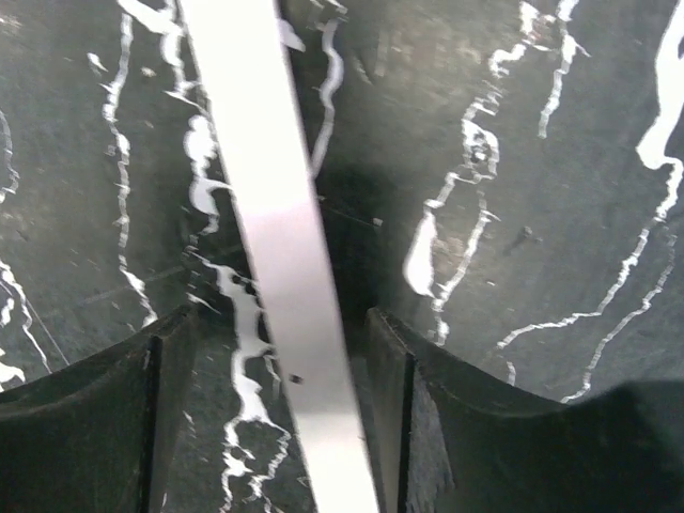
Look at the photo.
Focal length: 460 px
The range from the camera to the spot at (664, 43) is 12.5 centimetres.
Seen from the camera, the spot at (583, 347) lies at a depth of 16.0 centimetres.
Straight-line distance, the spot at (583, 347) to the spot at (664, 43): 9.2 centimetres.
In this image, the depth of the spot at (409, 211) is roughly 14.0 centimetres.
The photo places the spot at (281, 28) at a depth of 12.1 centimetres.
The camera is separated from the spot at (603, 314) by 15.5 centimetres.
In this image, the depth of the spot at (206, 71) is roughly 12.3 centimetres.
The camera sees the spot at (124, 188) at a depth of 13.5 centimetres.
